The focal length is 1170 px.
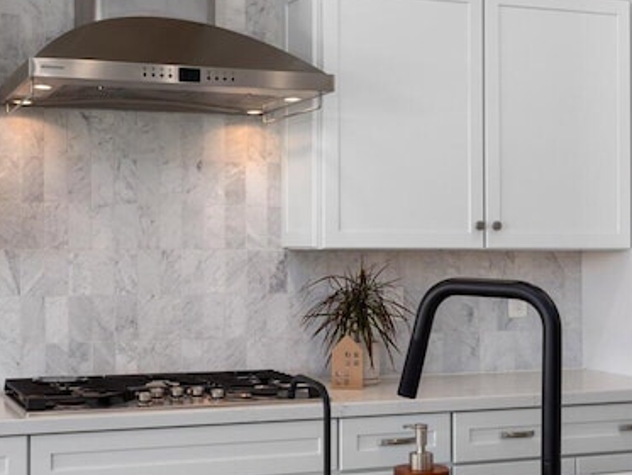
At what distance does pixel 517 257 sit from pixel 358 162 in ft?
3.16

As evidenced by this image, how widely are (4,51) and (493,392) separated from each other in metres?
1.91

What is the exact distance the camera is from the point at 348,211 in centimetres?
379

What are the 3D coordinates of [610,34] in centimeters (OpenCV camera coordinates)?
(105, -72, 420)

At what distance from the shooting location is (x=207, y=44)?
345cm

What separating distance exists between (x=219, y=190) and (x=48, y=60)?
97cm

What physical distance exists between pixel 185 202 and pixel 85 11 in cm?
72

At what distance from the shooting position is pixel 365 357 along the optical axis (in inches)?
156

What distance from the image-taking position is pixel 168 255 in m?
3.92

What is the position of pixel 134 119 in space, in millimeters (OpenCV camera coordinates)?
(-601, -390, 3875)

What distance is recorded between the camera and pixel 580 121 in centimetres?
415

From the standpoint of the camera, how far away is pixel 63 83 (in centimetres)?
327

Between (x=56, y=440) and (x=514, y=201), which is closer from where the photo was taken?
(x=56, y=440)

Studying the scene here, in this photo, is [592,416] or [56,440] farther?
[592,416]

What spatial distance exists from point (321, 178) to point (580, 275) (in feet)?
4.36

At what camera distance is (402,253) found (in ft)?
13.9

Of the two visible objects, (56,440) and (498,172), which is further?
(498,172)

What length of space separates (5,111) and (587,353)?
235 cm

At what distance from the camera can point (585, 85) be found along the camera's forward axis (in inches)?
164

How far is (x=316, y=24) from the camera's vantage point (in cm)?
378

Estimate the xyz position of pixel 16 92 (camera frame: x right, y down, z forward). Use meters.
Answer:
(-0.88, -0.42, 3.42)
